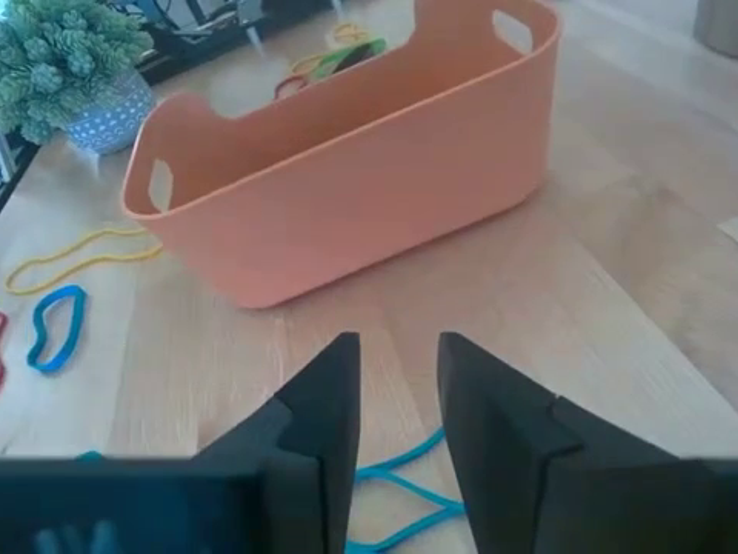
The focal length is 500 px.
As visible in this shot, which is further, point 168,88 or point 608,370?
point 168,88

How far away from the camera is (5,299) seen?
361 millimetres

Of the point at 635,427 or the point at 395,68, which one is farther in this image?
the point at 395,68

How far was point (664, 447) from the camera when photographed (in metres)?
0.157

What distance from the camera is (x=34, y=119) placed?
430 millimetres

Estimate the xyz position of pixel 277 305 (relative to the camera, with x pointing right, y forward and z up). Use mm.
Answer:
(-48, 262, -15)

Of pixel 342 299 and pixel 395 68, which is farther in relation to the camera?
pixel 395 68

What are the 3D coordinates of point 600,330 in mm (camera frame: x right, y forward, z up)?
(89, 193, -20)

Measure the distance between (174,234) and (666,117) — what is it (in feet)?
0.855

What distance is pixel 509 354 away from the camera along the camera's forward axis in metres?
0.198

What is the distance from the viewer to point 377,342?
0.736 ft

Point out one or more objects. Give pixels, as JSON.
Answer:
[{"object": "blue band", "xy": [398, 480]}]

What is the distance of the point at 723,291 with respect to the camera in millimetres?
188

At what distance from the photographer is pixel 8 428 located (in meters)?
0.261

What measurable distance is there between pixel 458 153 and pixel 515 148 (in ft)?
0.093

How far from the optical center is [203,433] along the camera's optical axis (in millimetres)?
218

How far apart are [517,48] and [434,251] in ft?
0.388

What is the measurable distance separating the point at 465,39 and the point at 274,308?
19.6 cm
